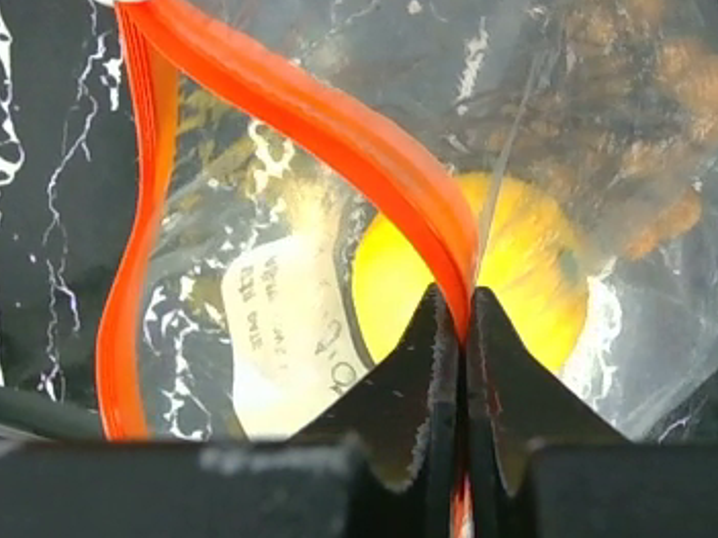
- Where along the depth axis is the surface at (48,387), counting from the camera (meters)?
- Somewhere near 0.50 m.
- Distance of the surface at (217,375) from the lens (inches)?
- The depth is 18 in.
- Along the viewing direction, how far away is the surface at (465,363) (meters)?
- 0.11 m from the camera.
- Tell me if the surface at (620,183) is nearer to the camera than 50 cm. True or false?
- true
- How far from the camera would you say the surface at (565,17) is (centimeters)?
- Looks like 35 cm.
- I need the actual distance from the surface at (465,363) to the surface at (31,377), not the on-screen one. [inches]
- approx 17 in
